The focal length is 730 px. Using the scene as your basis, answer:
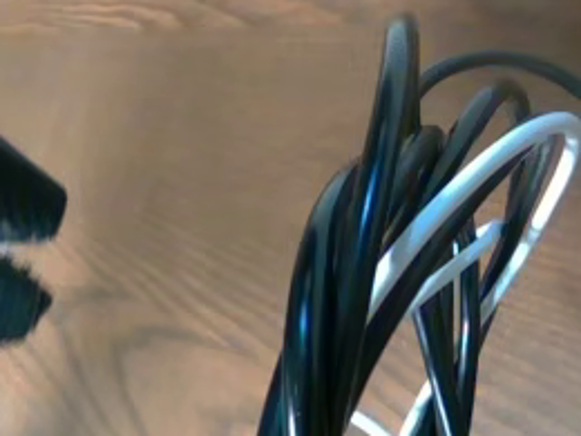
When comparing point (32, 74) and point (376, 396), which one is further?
point (32, 74)

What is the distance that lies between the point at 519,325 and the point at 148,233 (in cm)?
26.1

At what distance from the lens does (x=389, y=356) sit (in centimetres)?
29.5

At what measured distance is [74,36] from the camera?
25.29 inches

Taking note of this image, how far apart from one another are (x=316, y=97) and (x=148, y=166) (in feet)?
0.484

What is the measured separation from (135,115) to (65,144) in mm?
97

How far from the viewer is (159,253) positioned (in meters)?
0.441

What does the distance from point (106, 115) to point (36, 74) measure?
172mm

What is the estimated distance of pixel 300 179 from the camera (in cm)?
37.1

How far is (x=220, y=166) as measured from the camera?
42.5 cm

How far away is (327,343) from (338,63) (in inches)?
11.80

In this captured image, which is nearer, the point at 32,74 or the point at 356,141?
the point at 356,141

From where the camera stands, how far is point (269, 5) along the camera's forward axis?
44.3 cm

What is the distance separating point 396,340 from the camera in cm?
29.5

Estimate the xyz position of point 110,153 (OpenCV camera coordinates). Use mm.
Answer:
(-130, -46, 527)

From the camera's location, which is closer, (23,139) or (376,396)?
(376,396)

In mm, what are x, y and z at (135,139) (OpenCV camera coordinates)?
(-109, -54, 509)

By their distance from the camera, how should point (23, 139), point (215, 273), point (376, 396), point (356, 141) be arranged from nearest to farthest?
1. point (376, 396)
2. point (356, 141)
3. point (215, 273)
4. point (23, 139)

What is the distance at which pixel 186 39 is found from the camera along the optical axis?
501mm

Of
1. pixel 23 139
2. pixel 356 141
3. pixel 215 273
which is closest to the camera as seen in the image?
pixel 356 141

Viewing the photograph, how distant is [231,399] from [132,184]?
0.627ft

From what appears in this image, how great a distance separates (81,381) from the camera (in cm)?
45.7

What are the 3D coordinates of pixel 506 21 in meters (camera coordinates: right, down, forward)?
(0.089, -0.081, 0.312)
